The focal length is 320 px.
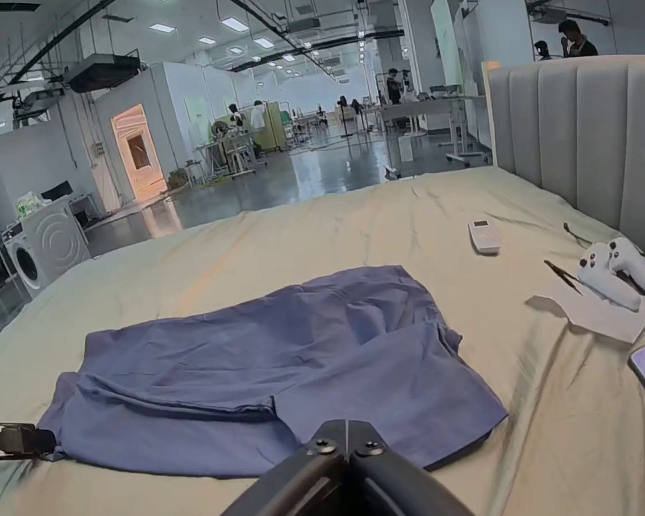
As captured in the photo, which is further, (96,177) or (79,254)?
(96,177)

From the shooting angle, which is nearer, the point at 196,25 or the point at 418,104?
the point at 418,104

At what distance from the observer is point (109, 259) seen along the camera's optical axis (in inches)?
46.14

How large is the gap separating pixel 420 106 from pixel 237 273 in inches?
117.27

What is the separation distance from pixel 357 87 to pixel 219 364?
721.5cm

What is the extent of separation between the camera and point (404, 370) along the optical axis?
0.33 metres

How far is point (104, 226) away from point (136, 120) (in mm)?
2649

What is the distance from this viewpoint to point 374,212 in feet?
2.75

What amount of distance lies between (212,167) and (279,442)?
6.58 meters

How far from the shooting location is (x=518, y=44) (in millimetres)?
1985

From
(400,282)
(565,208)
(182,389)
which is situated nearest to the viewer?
(182,389)

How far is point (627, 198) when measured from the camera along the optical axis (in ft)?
1.36

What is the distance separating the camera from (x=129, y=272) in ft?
3.02

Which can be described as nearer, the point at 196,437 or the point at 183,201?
the point at 196,437

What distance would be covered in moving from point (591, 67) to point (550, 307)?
1.660ft

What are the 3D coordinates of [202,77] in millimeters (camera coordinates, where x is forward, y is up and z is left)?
(6647, 4315, 2898)

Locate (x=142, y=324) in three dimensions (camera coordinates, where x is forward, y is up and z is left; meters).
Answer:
(0.574, -0.124, 0.360)

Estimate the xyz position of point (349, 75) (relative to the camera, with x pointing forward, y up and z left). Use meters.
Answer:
(6.391, 4.005, -0.528)

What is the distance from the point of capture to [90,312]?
2.395 ft

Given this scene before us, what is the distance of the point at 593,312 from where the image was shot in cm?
32.7

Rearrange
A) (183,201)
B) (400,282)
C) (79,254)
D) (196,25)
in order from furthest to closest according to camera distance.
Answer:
(196,25) > (183,201) > (79,254) > (400,282)

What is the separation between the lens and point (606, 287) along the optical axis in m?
0.34

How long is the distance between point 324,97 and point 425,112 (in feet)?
13.88
